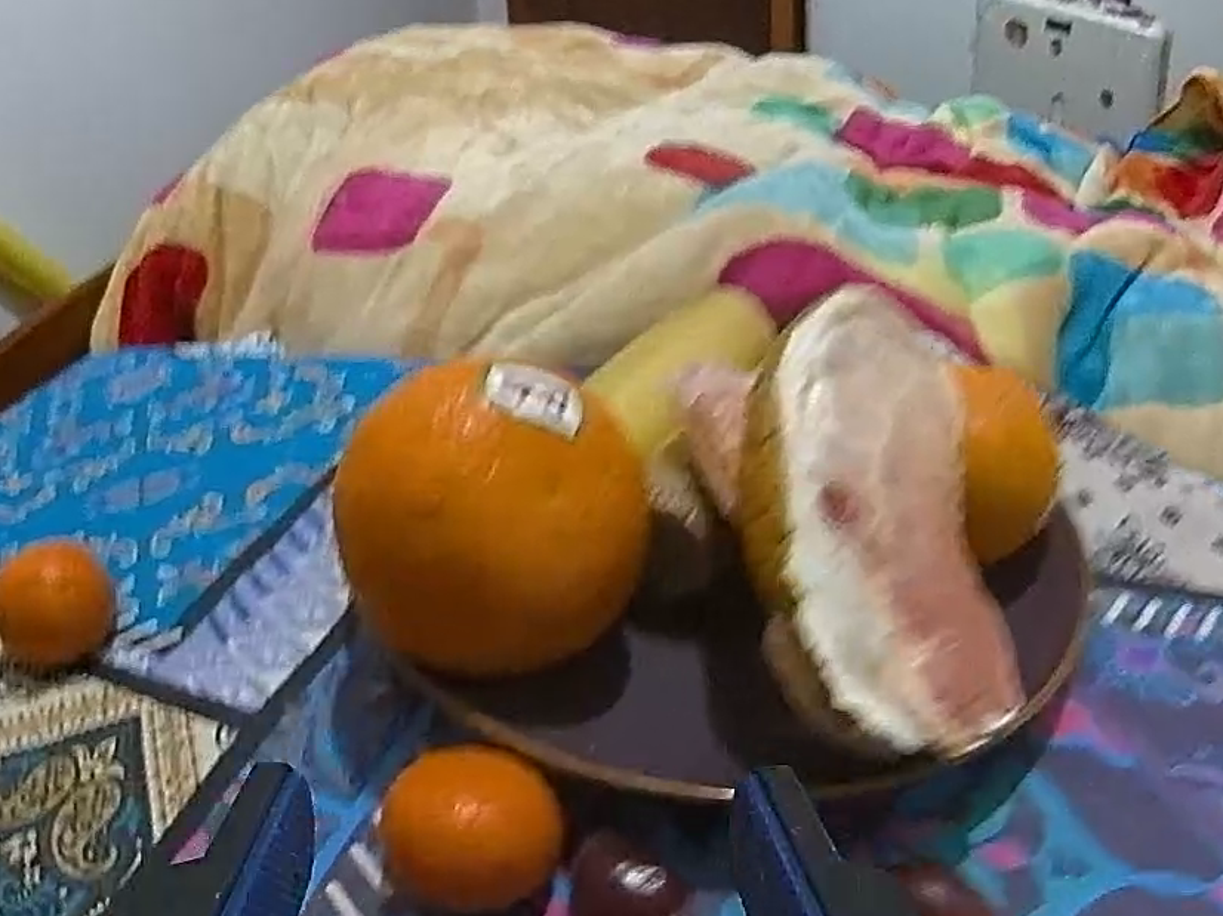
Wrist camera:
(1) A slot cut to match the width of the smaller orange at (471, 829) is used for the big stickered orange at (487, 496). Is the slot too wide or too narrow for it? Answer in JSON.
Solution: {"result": "too narrow"}
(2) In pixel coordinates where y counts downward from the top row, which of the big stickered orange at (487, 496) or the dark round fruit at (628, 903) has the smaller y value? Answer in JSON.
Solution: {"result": "the big stickered orange"}
